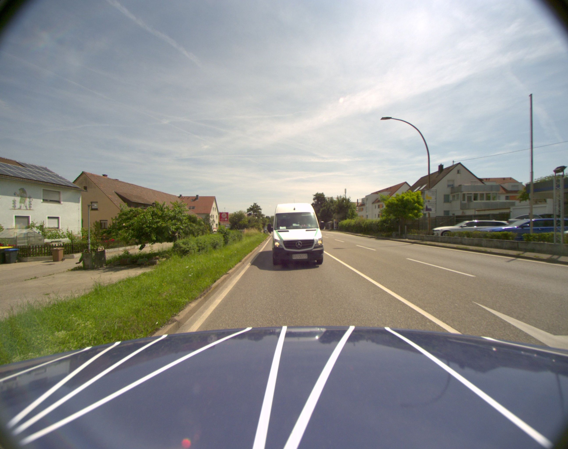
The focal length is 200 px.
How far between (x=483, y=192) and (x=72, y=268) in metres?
49.9

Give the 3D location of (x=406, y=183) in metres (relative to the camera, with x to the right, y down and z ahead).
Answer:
(34.36, -12.06, 56.30)

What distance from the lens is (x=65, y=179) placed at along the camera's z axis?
24.1m

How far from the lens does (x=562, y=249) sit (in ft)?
25.1

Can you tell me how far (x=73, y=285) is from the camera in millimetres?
7969

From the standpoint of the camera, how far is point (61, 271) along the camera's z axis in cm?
1115

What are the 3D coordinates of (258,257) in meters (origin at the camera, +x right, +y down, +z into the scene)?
(-1.46, 1.62, 10.72)

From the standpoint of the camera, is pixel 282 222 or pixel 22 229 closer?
pixel 282 222

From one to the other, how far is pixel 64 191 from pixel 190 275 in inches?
1088

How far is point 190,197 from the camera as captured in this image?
66928 millimetres

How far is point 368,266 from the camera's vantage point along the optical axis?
779 centimetres

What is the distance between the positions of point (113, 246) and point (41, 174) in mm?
13049

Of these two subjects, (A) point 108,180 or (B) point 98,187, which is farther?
(A) point 108,180

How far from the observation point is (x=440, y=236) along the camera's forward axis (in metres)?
15.8

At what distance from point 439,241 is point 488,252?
13.6ft

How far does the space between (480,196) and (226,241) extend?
1696 inches

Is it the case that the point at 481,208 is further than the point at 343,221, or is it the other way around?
the point at 343,221

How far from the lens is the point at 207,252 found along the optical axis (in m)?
13.2

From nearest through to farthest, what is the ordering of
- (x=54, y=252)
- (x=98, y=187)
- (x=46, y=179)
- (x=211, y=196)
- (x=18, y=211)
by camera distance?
(x=54, y=252) → (x=18, y=211) → (x=46, y=179) → (x=98, y=187) → (x=211, y=196)

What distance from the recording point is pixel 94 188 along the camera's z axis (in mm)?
29624

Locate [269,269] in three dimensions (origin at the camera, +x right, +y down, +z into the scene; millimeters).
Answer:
(-617, 1637, 7728)

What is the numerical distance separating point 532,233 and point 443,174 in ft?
111

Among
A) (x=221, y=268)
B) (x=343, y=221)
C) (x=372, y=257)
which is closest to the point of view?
(x=221, y=268)
